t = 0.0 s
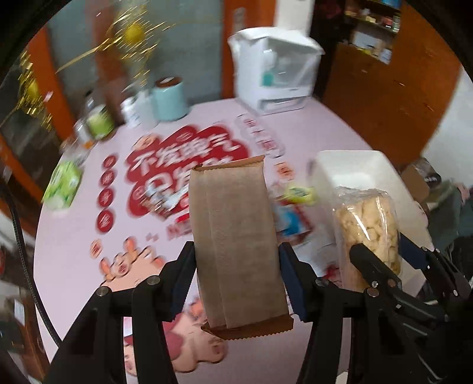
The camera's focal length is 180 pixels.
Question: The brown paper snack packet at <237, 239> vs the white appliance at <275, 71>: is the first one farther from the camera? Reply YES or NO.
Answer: NO

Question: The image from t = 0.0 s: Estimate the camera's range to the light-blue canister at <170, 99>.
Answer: about 18.8 in

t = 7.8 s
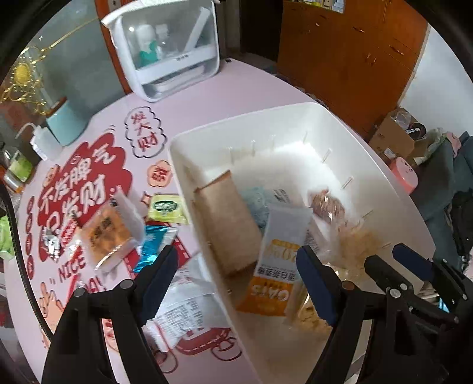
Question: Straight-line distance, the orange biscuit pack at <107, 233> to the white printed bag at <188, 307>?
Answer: about 5.9 in

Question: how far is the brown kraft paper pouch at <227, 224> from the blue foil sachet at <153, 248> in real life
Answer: about 4.0 in

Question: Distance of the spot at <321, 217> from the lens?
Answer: about 9.9 in

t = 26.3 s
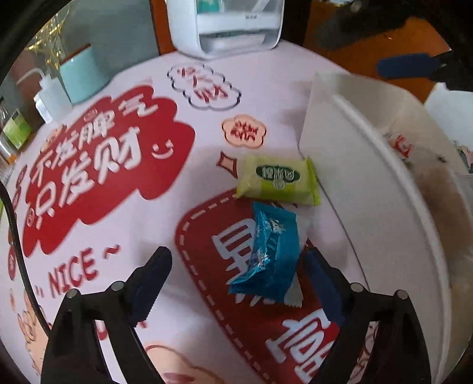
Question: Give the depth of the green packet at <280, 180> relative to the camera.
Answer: about 5.9 in

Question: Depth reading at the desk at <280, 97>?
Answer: about 9.3 in

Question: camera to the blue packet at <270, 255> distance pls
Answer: about 4.3 in

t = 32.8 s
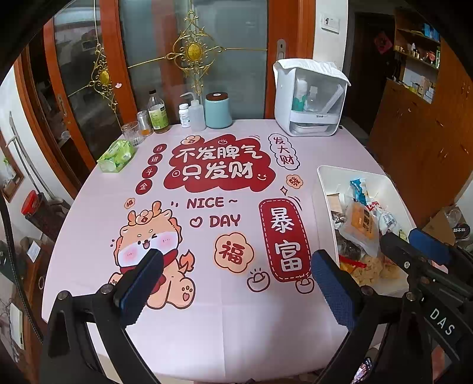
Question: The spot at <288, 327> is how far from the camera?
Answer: about 10.3 in

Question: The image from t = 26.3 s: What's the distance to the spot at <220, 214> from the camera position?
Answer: about 6.0 in

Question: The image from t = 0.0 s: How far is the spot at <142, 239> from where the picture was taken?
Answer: about 12.6 in

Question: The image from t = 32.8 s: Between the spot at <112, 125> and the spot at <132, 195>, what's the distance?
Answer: about 24.2 in

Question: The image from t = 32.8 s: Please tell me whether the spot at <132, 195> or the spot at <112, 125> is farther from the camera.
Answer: the spot at <112, 125>

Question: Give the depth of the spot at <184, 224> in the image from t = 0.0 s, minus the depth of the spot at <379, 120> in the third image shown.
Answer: 5.9 in

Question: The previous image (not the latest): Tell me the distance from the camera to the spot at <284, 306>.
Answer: about 4.7 in

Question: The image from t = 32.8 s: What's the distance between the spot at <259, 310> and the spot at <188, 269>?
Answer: about 6.3 in

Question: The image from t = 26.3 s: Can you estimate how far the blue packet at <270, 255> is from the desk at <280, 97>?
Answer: about 9.2 in

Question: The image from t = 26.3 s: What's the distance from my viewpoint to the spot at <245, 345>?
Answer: about 4.1 in

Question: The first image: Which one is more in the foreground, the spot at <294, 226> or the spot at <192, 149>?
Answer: the spot at <294, 226>

